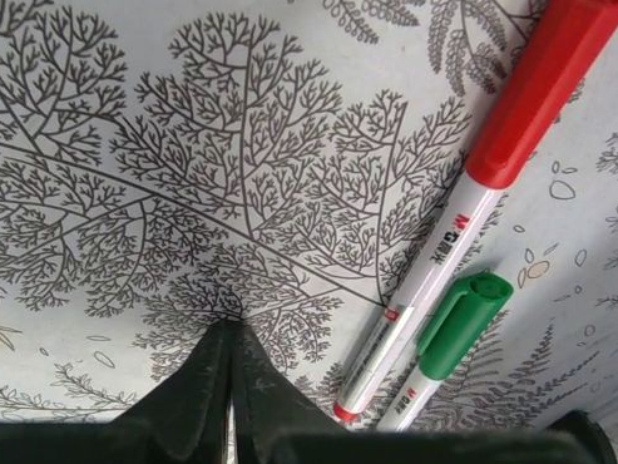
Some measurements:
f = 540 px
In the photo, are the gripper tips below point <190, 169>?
yes
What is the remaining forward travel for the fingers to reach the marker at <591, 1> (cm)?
1.2 cm
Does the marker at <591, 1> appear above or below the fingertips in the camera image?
above
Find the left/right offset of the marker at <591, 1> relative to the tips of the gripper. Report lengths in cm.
6.3 cm to the right
